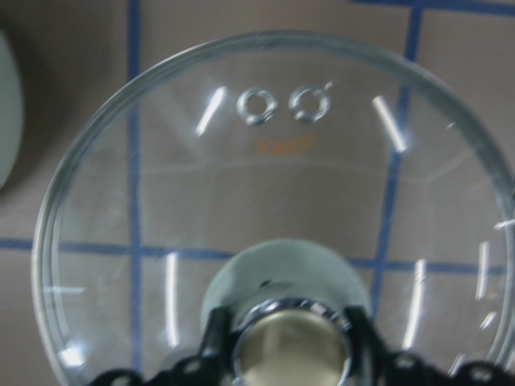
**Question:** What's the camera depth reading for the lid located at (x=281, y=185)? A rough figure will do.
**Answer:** Roughly 35cm.

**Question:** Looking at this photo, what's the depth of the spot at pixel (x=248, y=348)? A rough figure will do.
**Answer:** Roughly 13cm.

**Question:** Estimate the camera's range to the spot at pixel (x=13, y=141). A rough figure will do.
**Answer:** Roughly 30cm.

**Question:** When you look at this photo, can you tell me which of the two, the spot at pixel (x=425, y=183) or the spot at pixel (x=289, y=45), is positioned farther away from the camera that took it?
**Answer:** The spot at pixel (x=425, y=183).

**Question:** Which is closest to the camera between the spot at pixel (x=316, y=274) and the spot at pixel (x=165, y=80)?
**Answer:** The spot at pixel (x=316, y=274).

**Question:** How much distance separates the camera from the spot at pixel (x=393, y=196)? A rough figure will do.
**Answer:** Roughly 35cm.

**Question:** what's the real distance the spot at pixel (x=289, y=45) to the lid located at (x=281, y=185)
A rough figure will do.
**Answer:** Roughly 17cm.

